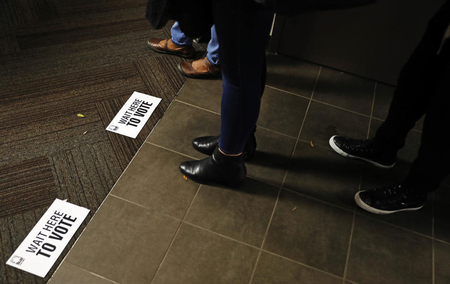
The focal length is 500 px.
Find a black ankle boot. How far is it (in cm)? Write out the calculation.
Pixel: (216, 169)
Endpoints: (179, 169), (246, 170)
Size in the image = sqrt((246 - 179)**2 + (170 - 169)**2) = 67 px
Physical size ~ 24.1 cm
Distance = focal length * physical size / size in the image = 500 * 24.1 / 67 = 179.9 cm
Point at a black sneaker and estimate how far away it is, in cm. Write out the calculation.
Pixel: (390, 199)
Endpoints: (355, 200), (426, 199)
Size in the image = sqrt((426 - 355)**2 + (200 - 199)**2) = 71 px
Physical size ~ 26.1 cm
Distance = focal length * physical size / size in the image = 500 * 26.1 / 71 = 183.8 cm
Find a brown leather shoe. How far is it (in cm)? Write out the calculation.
Pixel: (171, 48)
Endpoints: (147, 42), (193, 53)
Size in the image = sqrt((193 - 147)**2 + (53 - 42)**2) = 47 px
Physical size ~ 22.8 cm
Distance = focal length * physical size / size in the image = 500 * 22.8 / 47 = 242.6 cm
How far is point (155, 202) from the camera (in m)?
1.836
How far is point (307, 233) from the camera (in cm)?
181.4
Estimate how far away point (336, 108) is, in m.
2.251
